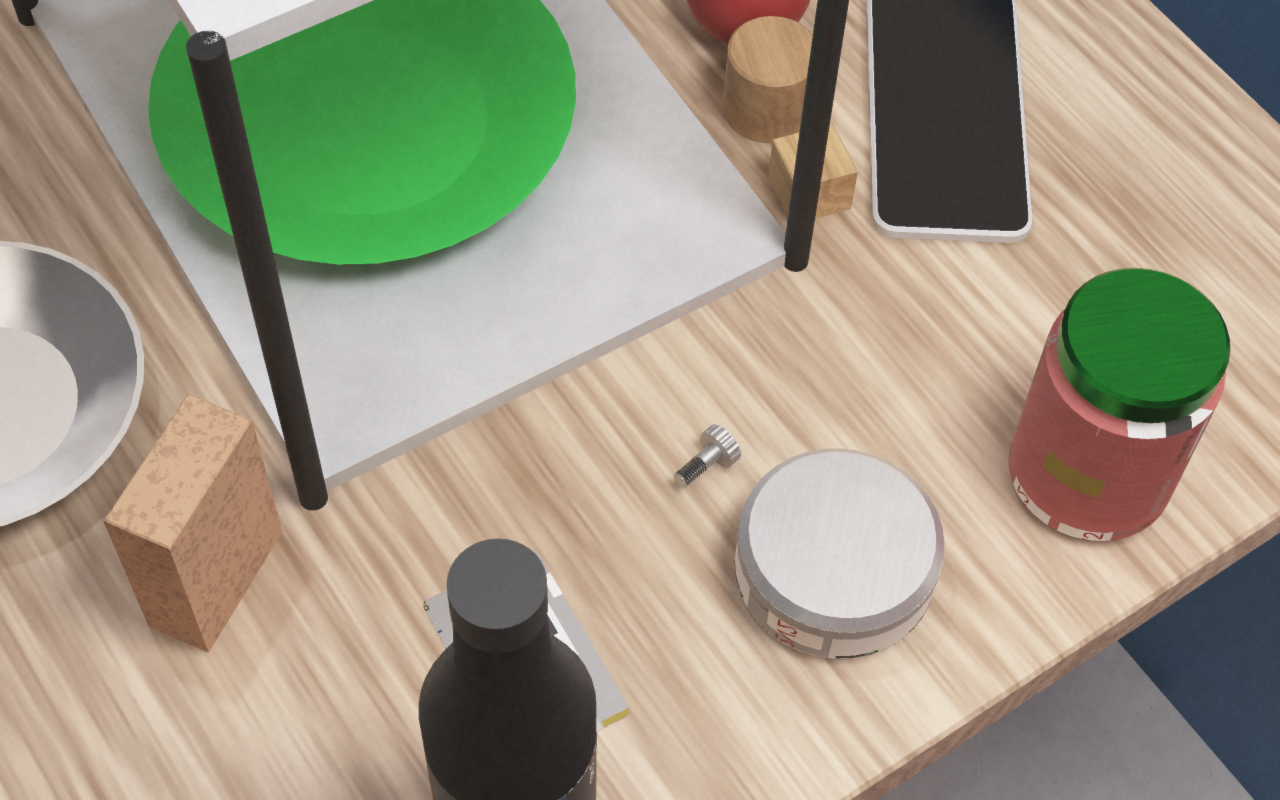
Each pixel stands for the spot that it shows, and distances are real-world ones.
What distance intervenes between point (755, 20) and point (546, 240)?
0.147 m

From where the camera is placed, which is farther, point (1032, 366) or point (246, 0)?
point (1032, 366)

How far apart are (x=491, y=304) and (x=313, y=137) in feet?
0.414

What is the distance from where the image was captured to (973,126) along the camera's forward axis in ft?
3.269

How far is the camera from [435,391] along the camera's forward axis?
909 millimetres

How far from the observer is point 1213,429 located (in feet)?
3.018

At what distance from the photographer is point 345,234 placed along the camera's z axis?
0.939 metres

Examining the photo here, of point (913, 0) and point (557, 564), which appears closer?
point (557, 564)

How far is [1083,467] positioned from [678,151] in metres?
0.260

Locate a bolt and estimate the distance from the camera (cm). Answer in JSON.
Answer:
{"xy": [711, 453], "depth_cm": 89.3}

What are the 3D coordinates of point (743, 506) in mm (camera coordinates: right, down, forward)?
(45, 46, 895)

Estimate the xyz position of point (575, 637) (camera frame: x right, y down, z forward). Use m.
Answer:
(-0.027, 0.099, 0.860)

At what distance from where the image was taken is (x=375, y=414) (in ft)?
2.961

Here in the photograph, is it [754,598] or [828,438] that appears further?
[828,438]

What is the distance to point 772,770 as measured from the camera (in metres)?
0.832

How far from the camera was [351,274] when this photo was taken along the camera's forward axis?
941mm

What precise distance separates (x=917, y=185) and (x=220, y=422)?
0.359 meters

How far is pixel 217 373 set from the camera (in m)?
0.925

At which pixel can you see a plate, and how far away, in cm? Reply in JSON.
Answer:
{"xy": [381, 125], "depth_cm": 98.1}
